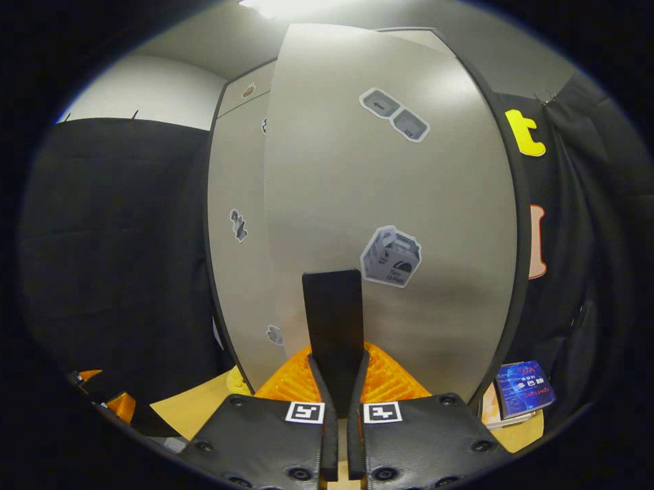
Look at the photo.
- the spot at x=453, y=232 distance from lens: 12.5 cm.
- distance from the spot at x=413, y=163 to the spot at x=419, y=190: 2.2 cm.
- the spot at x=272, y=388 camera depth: 8.2 cm.
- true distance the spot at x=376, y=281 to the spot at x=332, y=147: 11.0 cm.
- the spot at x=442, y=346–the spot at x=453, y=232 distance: 9.4 cm.
